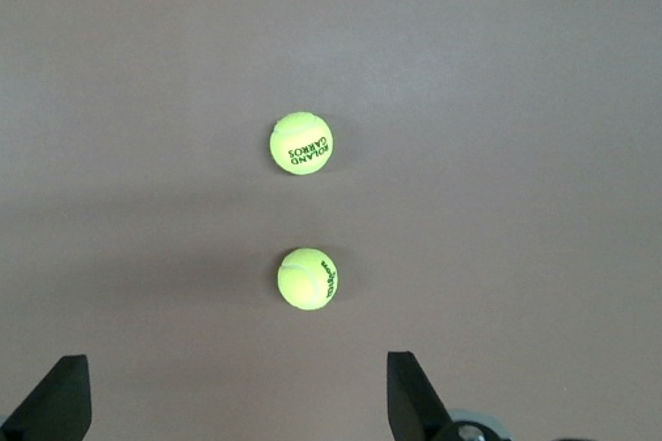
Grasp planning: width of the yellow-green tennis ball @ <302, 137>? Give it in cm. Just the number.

6.5

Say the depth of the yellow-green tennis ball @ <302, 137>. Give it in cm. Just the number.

52.6

